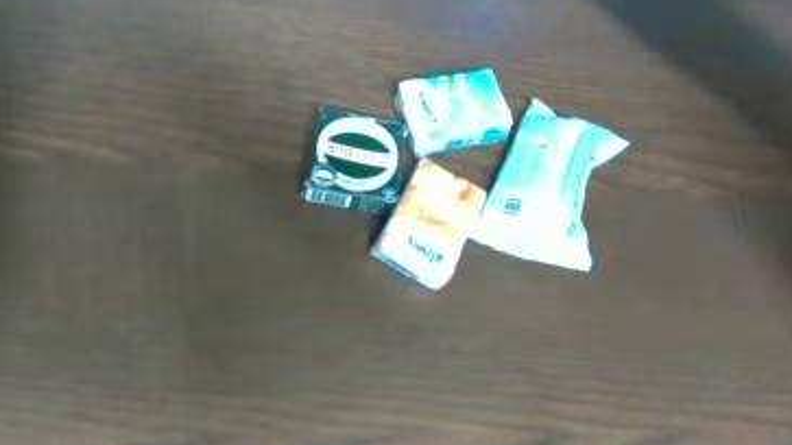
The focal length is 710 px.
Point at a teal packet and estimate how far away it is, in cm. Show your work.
Location: (352, 182)
Endpoints: (349, 208), (368, 116)
Apparent span = sqrt((368 - 349)**2 + (208 - 116)**2) = 94 px
True span ~ 6.6 cm
Distance = focal length * true span / apparent span = 710 * 6.6 / 94 = 49.9 cm
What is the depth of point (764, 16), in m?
0.608
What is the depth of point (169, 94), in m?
0.502
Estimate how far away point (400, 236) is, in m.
0.456
